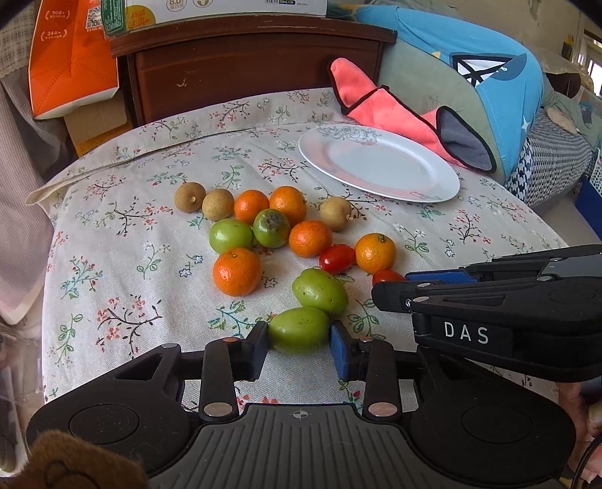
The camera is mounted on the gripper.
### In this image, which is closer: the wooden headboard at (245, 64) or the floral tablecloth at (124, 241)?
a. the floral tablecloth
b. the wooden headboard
a. the floral tablecloth

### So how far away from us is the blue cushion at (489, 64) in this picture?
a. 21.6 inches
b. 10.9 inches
b. 10.9 inches

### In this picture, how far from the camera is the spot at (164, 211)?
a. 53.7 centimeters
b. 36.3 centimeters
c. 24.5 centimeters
c. 24.5 centimeters

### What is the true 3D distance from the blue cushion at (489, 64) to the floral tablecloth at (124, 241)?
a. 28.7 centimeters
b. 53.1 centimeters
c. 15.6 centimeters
b. 53.1 centimeters

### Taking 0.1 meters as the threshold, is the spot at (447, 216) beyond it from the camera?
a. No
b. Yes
b. Yes

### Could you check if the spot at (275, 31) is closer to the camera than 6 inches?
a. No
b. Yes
a. No

